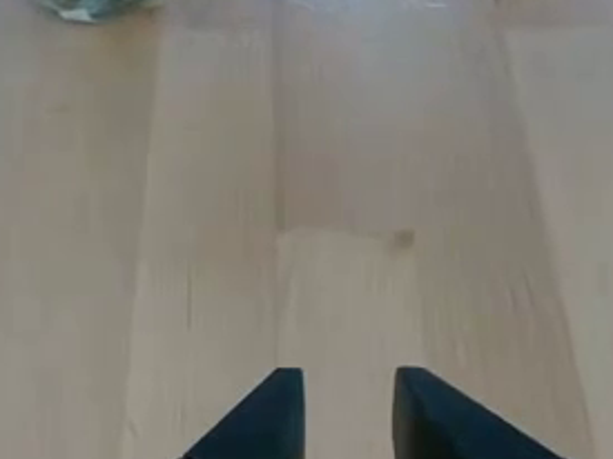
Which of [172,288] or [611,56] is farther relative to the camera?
[611,56]

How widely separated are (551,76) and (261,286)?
0.491ft

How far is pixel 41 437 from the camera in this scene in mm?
213

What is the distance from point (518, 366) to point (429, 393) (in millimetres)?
149

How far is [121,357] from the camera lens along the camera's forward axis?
228 millimetres

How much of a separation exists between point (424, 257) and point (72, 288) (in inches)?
4.78

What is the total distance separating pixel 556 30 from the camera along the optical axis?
12.38 inches

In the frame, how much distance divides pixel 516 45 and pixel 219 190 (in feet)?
0.460

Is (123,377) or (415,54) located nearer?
(123,377)

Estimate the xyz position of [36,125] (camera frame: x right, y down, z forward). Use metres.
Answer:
(-0.106, -0.040, 0.279)

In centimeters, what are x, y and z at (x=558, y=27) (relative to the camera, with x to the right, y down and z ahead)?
(10.5, -8.4, 31.5)

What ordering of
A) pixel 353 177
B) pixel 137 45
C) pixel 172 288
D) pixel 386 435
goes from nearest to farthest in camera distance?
pixel 386 435
pixel 172 288
pixel 353 177
pixel 137 45

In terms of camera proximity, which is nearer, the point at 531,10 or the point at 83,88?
the point at 83,88

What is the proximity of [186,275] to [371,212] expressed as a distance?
0.229ft

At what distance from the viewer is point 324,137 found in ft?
0.918

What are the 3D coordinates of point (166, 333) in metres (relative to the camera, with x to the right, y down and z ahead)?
(-0.046, 0.034, 0.233)

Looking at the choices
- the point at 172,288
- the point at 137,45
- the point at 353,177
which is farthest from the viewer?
the point at 137,45

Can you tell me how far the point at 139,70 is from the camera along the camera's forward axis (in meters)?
0.295

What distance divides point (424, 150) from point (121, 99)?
0.120 m

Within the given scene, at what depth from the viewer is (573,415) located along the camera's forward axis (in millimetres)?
224

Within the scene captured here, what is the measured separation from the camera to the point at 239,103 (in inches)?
11.32

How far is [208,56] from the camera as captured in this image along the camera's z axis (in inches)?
11.83

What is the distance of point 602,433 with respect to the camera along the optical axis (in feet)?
0.726
